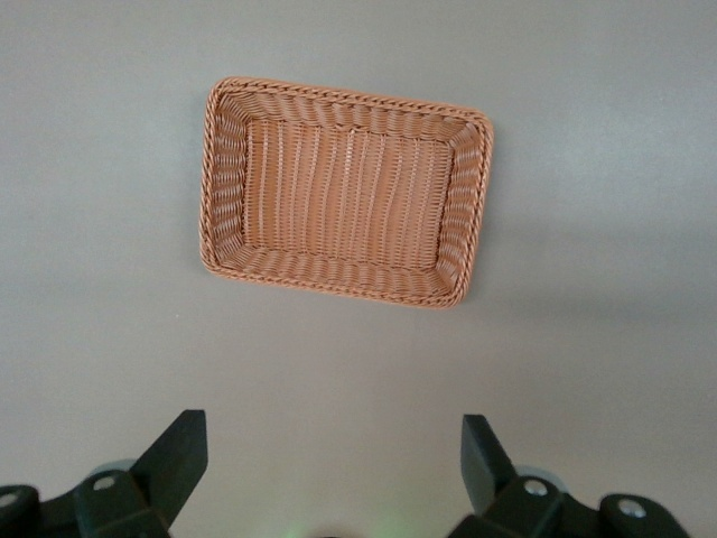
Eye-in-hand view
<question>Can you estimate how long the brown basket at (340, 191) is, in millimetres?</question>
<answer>~337 millimeters</answer>
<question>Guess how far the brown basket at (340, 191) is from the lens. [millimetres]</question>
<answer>~572 millimeters</answer>
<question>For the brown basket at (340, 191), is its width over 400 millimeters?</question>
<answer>No</answer>
